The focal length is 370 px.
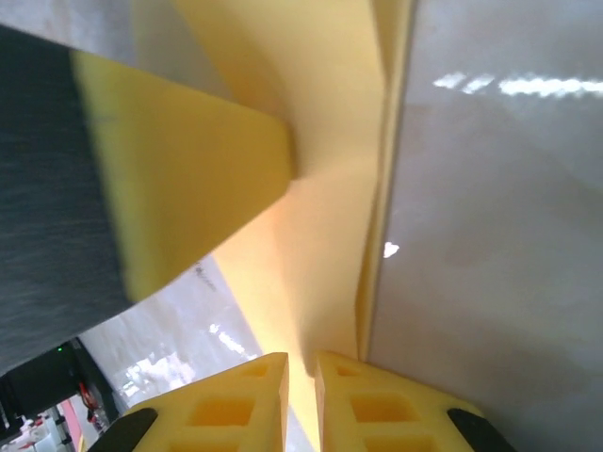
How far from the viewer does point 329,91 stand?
7.0 cm

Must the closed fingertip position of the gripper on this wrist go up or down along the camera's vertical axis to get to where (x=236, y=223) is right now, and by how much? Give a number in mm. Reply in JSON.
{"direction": "up", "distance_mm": 36}

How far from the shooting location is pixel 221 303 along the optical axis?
12.9cm

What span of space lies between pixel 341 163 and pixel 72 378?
43.9 centimetres

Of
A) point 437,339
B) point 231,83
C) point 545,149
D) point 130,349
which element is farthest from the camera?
point 130,349

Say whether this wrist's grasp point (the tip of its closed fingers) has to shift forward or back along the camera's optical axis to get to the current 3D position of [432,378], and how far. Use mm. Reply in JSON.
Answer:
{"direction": "back", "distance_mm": 20}

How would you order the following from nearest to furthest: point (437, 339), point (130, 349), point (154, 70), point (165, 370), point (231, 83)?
point (437, 339)
point (231, 83)
point (154, 70)
point (165, 370)
point (130, 349)

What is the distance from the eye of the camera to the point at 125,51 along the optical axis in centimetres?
12.6

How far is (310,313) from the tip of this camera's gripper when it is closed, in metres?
0.014

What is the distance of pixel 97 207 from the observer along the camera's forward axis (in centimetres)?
4.5

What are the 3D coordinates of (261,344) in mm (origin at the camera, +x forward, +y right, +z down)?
(117, -13, 36)

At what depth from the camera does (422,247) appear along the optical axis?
0.066 metres

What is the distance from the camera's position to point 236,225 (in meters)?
0.065

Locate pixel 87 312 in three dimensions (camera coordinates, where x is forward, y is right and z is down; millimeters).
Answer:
(47, -28, 11)

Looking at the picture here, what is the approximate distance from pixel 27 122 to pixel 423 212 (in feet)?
0.187

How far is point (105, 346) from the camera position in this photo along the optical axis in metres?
0.311

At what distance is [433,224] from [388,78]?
2.6cm

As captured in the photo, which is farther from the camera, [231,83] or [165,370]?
[165,370]

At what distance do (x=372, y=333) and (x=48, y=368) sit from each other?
0.423 meters

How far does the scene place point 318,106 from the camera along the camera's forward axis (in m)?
0.073

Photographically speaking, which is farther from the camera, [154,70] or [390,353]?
[154,70]

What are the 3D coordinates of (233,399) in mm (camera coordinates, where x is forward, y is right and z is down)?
(70, -13, 32)

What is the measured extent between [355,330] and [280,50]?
62 millimetres

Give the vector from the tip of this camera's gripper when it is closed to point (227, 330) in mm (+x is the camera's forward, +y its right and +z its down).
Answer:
(39, -27, 1)

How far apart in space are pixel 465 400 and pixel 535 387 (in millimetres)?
14

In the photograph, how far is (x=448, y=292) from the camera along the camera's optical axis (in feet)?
0.213

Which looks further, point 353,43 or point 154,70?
point 154,70
